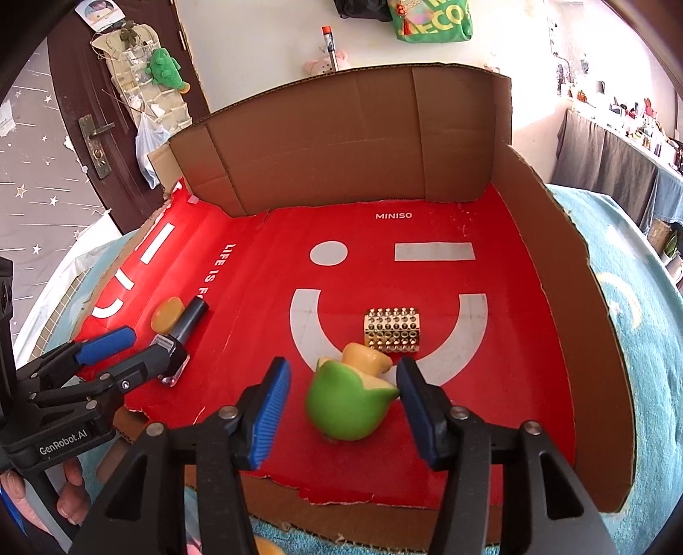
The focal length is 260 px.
Q1. quick one: x, y, z of the studded gold roller from the camera in m? axes x right, y down, z forward.
A1. (0.025, 0.018, 0.135)

